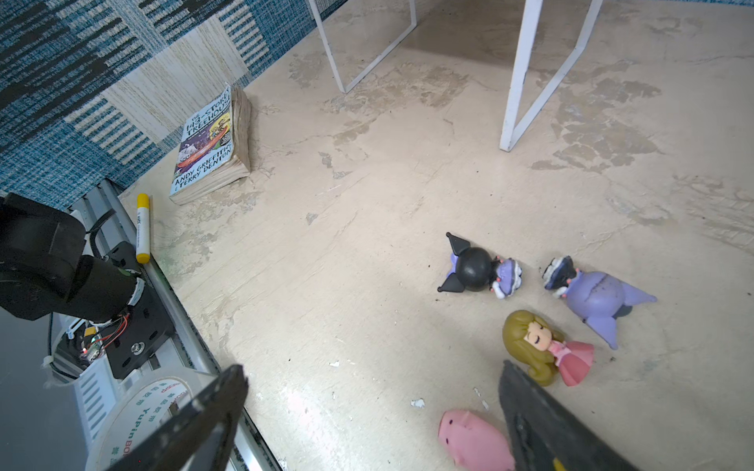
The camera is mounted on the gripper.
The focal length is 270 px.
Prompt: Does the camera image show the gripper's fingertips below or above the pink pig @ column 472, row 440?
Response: In the camera image, the gripper's fingertips are above the pink pig @ column 472, row 440.

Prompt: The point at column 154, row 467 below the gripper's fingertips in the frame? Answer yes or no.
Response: Yes.

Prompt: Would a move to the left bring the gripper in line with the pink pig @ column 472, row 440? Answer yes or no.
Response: No.

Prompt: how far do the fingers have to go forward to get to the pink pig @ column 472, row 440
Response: 38 mm along the approach axis.

